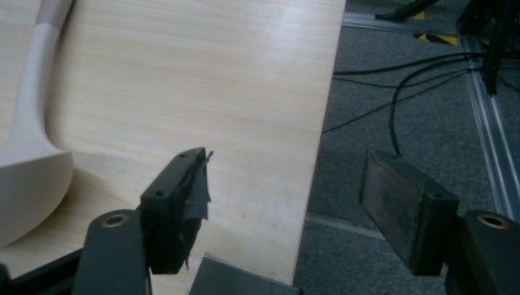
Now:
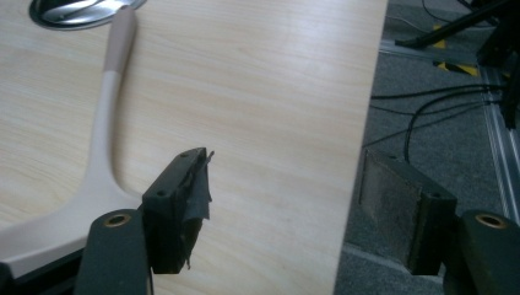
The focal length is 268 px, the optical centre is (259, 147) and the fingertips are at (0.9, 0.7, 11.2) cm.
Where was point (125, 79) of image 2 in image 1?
[65, 36]
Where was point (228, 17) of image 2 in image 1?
out of view
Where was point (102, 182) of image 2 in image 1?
[31, 143]
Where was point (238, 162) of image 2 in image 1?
[193, 112]
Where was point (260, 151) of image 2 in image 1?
[218, 99]
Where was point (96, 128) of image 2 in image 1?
[25, 85]
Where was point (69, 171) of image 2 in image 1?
out of view
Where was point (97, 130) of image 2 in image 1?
[27, 88]
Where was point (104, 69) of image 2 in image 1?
[36, 22]
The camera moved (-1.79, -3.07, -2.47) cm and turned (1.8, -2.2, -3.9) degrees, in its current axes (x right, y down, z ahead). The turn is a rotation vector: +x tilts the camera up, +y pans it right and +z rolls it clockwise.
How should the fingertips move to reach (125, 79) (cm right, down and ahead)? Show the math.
In image 1: (65, 36)
Lens distortion: small
Without the rotation = (65, 36) rotated by (-1.8, 2.2, 3.9) degrees = (90, 36)
Parallax in y = 36 − 79 = -43 px
Pixels from centre = 36 − 147 = -111 px
Depth = (focal length × move down − pixels from centre × move ahead) / parallax = (268 × (-3.07) − (-111) × (-2.47)) / (-43) = (-822.76 − 274.17) / (-43) = -1096.93 / (-43) = 25.5 cm
Right of the camera = (x − centre x) × depth / focal length = (125 − 259) × 25.5 / 268 = -12.8 cm
Down from the camera = (y − centre y) × depth / focal length = (79 − 147) × 25.5 / 268 = -6.5 cm
From the fingertips = (right, down, depth) − fingertips = (-12.8, -6.5, 25.5) − (0.9, 0.7, 11.2) = (-13.7, -7.2, 14.3) cm
Is that point where the fingertips would close? no
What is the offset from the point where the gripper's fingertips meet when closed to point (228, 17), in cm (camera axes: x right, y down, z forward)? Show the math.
In image 1: out of view, so can't triangulate
Depth by eye ≈ 29.1 cm
Right of the camera = (x − centre x) × depth / focal length = (228 − 259) × 29.1 / 268 = -3.4 cm
Down from the camera = (y − centre y) × depth / focal length = (17 − 147) × 29.1 / 268 = -14.1 cm
From the fingertips = (right, down, depth) − fingertips = (-3.4, -14.1, 29.1) − (0.9, 0.7, 11.2) = (-4.3, -14.8, 17.9) cm
Is that point where the fingertips would close? no
